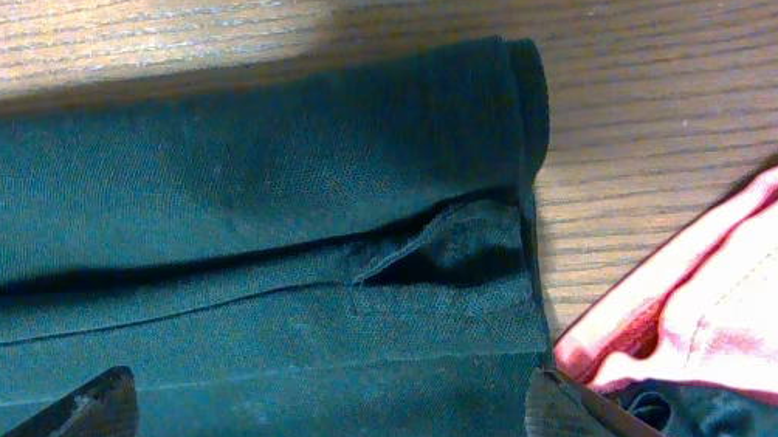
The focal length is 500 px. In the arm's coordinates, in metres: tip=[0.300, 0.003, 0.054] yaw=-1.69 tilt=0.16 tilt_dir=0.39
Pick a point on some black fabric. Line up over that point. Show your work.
Black fabric: at (262, 245)
Where the gripper would land: (344, 281)
Error right in the picture: about -0.024 m
Error up in the picture: about 0.010 m
Picture right, in the arm's axes = (cos(yaw), sin(yaw)) = (cos(-1.69), sin(-1.69)) = (-0.119, -0.993)
Picture up, in the arm's axes = (-sin(yaw), cos(yaw)) = (0.993, -0.119)
Move = error right * picture right + error up * picture up = -0.024 * (-0.119, -0.993) + 0.010 * (0.993, -0.119) = (0.013, 0.023) m
Target = tip + move = (0.300, 0.003) + (0.013, 0.023) = (0.313, 0.026) m
Distance to move = sqrt(0.013^2 + 0.023^2) = 0.026 m
Lined up already (within 0.02 m)? 0.026 >= 0.02, so no
